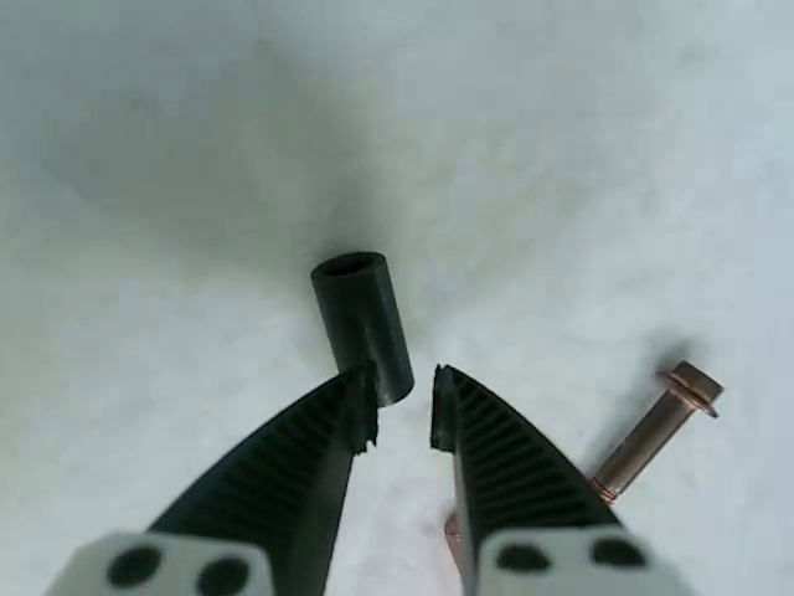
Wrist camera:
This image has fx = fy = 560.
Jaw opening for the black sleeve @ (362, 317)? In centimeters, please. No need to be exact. about 2 centimeters
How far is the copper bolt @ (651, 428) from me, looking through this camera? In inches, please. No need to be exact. about 7 inches
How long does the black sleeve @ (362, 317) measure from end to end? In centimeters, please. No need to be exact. about 4 centimeters
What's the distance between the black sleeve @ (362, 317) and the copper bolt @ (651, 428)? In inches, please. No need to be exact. about 4 inches
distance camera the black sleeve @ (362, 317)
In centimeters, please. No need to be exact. about 13 centimeters
